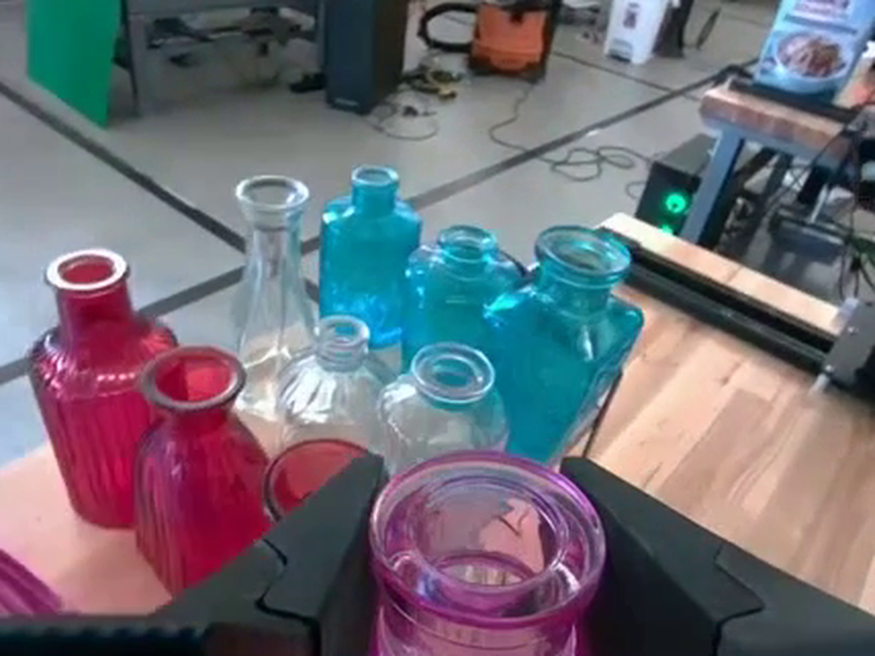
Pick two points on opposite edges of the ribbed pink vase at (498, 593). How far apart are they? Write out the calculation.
True span ≈ 2.6 cm
Endpoints: (379, 593), (593, 593)
Span in pixels = 593 − 379 = 214 px
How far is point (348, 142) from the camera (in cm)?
334.4
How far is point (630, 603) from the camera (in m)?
0.079
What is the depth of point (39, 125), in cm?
304.0
